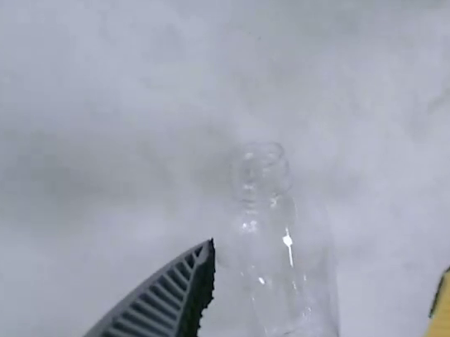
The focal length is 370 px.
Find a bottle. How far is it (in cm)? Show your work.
Position in the image: (280, 258)
Endpoints: (238, 274), (331, 262)
Size in the image = √((331 − 238)² + (274 − 262)²) = 94 px
Real size ≈ 4.3 cm
Distance from the camera = focal length × real size / size in the image = 370 × 4.3 / 94 = 16.9 cm
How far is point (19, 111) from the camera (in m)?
0.125
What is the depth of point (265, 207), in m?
0.152
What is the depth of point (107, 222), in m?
0.151
